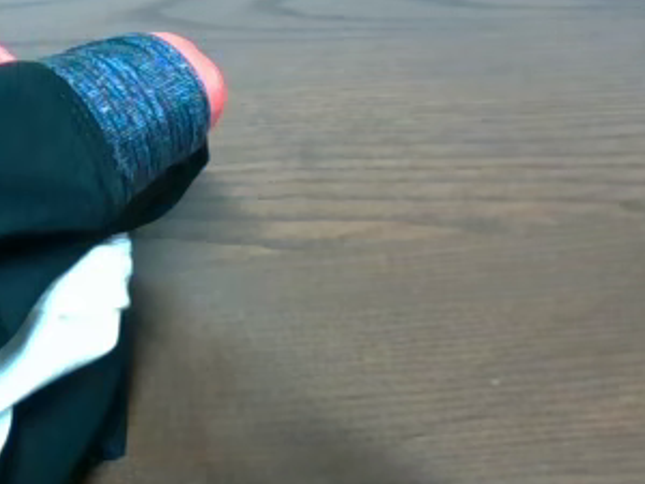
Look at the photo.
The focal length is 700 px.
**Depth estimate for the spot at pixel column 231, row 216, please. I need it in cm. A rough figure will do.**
about 34 cm

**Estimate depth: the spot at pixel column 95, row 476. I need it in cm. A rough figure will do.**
about 24 cm

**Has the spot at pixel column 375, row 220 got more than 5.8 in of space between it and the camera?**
yes

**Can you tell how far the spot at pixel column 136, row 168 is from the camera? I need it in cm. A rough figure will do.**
about 20 cm

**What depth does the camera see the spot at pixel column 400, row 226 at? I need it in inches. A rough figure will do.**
about 13 in

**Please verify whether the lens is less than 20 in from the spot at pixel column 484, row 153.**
yes

